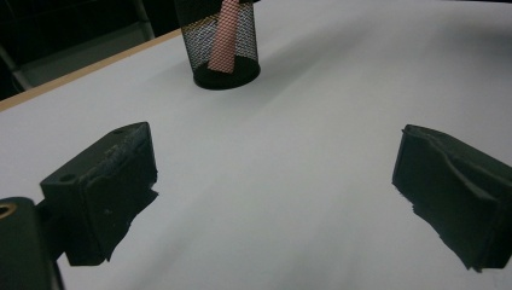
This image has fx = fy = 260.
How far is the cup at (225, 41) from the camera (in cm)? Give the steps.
Real size: about 7.7 cm
Endpoints: (186, 46), (255, 38)
Apparent size = sqrt((255 - 186)^2 + (46 - 38)^2) = 69 px
Distance from the camera = focal length * real size / apparent size = 260 * 7.7 / 69 = 29.0 cm
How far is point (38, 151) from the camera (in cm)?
24.5
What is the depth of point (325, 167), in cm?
19.2
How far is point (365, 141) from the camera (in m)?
0.209
